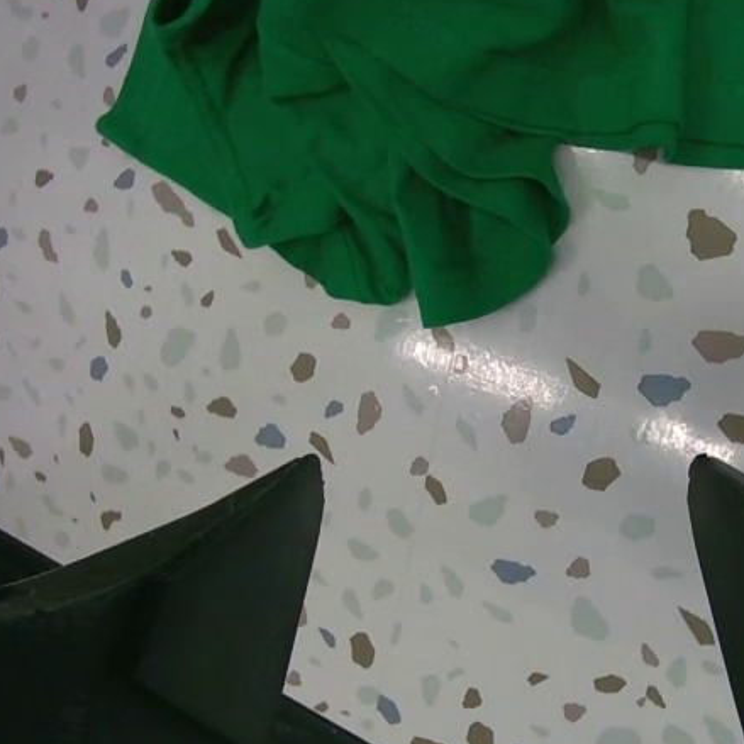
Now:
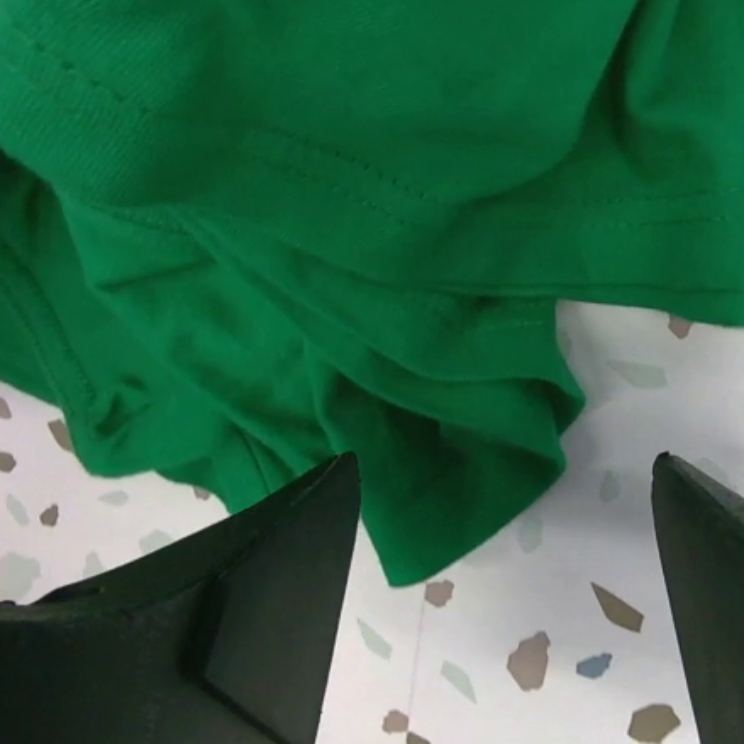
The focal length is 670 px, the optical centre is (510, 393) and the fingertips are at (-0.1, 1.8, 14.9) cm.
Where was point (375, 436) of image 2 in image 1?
[426, 218]
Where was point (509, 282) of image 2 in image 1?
[524, 121]
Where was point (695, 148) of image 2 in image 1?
[645, 28]
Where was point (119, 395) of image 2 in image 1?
[268, 193]
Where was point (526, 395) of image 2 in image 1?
[529, 203]
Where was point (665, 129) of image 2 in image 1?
[628, 16]
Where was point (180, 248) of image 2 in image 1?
[324, 76]
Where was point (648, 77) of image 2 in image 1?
out of view
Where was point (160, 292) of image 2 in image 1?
[306, 106]
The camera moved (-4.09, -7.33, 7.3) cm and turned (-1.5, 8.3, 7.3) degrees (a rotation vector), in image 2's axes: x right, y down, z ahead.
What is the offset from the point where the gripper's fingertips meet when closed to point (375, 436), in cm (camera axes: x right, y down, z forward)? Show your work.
Same point in image 1: (426, 218)
Lens distortion: small
Corrected for the turn = (426, 218) rotated by (1.5, -8.3, -7.3) degrees = (300, 212)
Disparity in y = 212 - 436 = -224 px
Pixels from centre = 212 - 393 = -181 px
Depth = (focal length × move down - pixels from centre × move ahead) / disparity = (670 × (-7.33) - (-181) × 7.3) / (-224) = (-4911.1 - (-1321.3)) / (-224) = -3589.8 / (-224) = 16.0 cm
Right of the camera = (x - centre x) × depth / focal length = (375 - 510) × 16.0 / 670 = -3.2 cm
Down from the camera = (y - centre y) × depth / focal length = (436 - 393) × 16.0 / 670 = 1.0 cm
Offset = (right, down, depth) - fingertips = (-3.2, 1.0, 16.0) - (-0.1, 1.8, 14.9) = (-3.1, -0.8, 1.1) cm
Would closing now pinch that exact spot? maybe
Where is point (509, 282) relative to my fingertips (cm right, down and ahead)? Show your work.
Same point in image 1: (524, 121)
Lens distortion: small
Corrected for the turn = (524, 121) rotated by (1.5, -8.3, -7.3) degrees = (390, 104)
Disparity in y = 104 - 282 = -178 px
Pixels from centre = 104 - 393 = -289 px
Depth = (focal length × move down - pixels from centre × move ahead) / disparity = (670 × (-7.33) - (-289) × 7.3) / (-178) = (-4911.1 - (-2109.7)) / (-178) = -2801.4 / (-178) = 15.7 cm
Right of the camera = (x - centre x) × depth / focal length = (509 - 510) × 15.7 / 670 = 0.0 cm
Down from the camera = (y - centre y) × depth / focal length = (282 - 393) × 15.7 / 670 = -2.6 cm
Offset = (right, down, depth) - fingertips = (0.0, -2.6, 15.7) - (-0.1, 1.8, 14.9) = (0.1, -4.4, 0.8) cm
Would closing now pinch that exact spot? no
